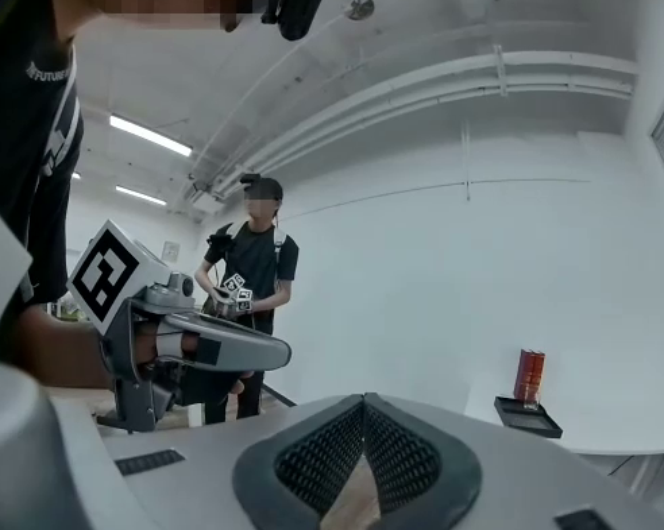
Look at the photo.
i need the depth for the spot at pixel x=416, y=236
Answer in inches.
55.0 in.
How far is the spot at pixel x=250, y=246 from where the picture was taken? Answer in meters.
1.002 m.
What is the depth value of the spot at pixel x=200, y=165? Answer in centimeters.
338.6 cm.
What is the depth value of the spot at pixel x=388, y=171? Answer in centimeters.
171.5 cm.
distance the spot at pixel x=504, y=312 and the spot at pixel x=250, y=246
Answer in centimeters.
143.4 cm.
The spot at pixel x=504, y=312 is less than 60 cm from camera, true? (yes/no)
No.
